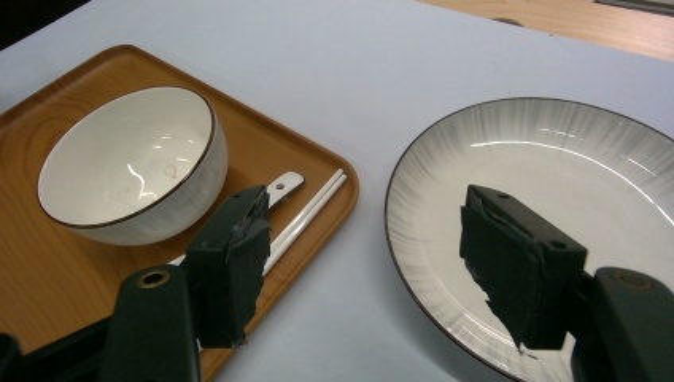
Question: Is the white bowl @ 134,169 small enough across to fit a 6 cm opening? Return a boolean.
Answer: false

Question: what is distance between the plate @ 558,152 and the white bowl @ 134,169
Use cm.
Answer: The 3D distance between the plate @ 558,152 and the white bowl @ 134,169 comes to 30.5 cm.

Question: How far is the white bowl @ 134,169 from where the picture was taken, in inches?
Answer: The camera sees the white bowl @ 134,169 at a depth of 10.3 in.

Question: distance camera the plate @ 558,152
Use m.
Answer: The plate @ 558,152 appears at a camera distance of 0.233 m.

